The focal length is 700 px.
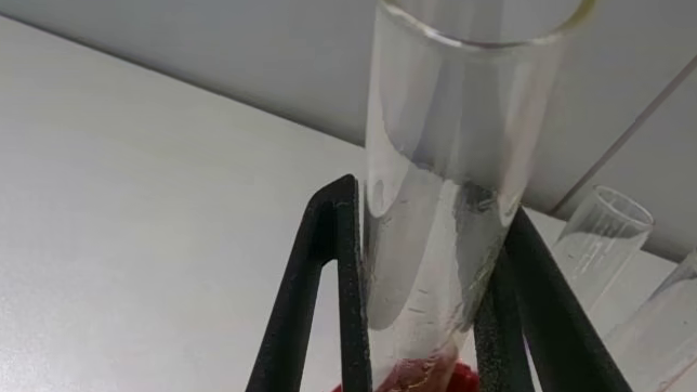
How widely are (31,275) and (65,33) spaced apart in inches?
5.24

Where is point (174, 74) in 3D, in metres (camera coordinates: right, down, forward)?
(-0.089, -0.062, 0.360)

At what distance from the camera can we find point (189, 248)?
313 millimetres

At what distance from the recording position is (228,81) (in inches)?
13.90

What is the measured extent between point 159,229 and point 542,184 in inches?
7.42

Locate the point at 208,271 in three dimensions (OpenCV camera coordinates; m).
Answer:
(-0.062, 0.034, 0.309)

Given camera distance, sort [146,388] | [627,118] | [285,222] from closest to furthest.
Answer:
[146,388] < [627,118] < [285,222]

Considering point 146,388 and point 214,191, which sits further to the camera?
point 214,191

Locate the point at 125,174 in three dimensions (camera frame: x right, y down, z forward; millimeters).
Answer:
(-104, -10, 326)

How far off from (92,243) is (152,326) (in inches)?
1.87

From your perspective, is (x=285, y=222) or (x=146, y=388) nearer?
(x=146, y=388)

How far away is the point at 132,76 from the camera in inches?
13.97

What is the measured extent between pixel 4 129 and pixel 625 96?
0.278 meters

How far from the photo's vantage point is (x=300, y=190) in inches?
13.40

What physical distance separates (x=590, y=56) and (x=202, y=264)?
18.6 cm

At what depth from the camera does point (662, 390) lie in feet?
0.964

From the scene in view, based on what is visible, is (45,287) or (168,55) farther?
(168,55)

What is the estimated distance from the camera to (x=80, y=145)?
329 millimetres

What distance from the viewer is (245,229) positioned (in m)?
0.323

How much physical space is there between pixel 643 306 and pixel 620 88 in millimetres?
112

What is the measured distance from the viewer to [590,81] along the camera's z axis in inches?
11.47

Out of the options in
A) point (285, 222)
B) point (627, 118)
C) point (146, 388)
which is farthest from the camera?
point (285, 222)

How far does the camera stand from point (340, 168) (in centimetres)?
35.1
